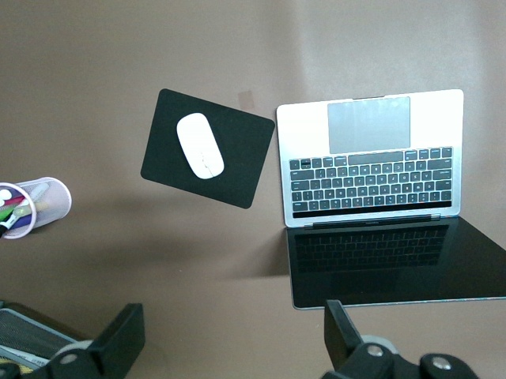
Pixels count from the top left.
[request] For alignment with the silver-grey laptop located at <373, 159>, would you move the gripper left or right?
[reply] right
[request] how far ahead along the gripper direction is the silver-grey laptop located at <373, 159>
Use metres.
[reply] approx. 0.360 metres
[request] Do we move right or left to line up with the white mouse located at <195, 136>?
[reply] left
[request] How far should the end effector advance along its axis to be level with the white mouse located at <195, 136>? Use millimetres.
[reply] approx. 358 millimetres
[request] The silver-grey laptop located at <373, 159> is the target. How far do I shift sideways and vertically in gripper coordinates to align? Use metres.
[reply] 0.209 metres right, 0.087 metres up
